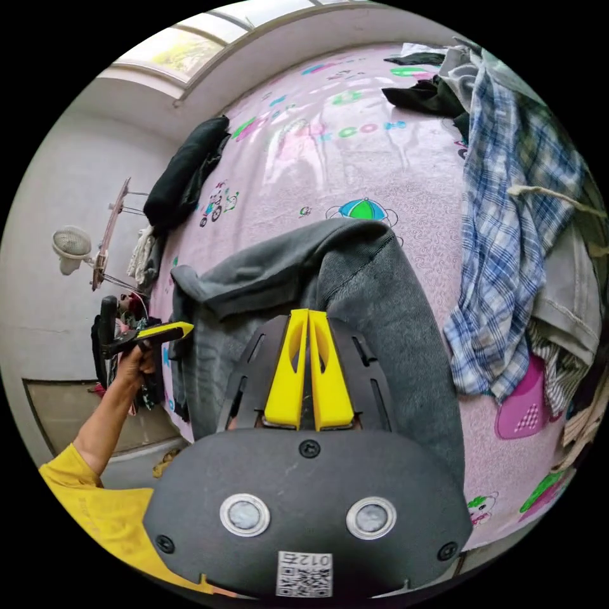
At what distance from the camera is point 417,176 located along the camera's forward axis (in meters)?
0.20

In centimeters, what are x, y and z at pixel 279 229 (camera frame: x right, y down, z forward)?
(-5.3, -16.1, 33.3)

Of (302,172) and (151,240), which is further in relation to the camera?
(151,240)

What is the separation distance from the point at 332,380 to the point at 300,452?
3.5 cm

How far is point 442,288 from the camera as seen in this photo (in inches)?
7.42

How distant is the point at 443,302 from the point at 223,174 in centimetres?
77.0

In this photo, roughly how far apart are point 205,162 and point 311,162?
24.50 inches

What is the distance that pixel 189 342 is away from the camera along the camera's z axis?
1.458ft

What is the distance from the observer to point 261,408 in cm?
6.0

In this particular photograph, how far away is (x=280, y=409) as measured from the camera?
2.37 inches

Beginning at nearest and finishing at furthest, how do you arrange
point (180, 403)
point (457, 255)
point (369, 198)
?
point (457, 255) → point (369, 198) → point (180, 403)

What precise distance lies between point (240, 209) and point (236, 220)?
3.4 cm

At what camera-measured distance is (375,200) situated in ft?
0.79

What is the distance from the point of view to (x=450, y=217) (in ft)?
0.59

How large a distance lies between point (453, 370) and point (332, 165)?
40.1cm

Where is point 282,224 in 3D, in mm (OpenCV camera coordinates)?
(-46, -170, 330)

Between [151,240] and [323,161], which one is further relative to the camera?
[151,240]

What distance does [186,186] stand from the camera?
54.5cm

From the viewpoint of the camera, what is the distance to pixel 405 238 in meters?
0.22

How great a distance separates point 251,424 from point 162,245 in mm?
1129

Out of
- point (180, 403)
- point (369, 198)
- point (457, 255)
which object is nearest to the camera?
point (457, 255)

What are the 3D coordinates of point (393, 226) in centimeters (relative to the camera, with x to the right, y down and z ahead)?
(12.9, -12.1, 22.6)

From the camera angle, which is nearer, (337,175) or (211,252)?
(337,175)
